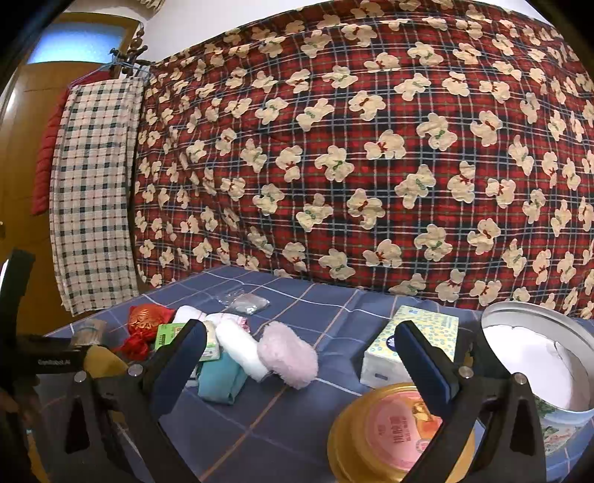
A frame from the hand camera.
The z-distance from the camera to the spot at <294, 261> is 516 millimeters.
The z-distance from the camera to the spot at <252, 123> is 452 millimeters.
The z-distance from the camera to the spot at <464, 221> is 339 millimeters.
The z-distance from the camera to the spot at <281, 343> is 214 millimeters.
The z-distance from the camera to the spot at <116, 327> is 269 millimeters.
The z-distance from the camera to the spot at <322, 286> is 484 millimeters.
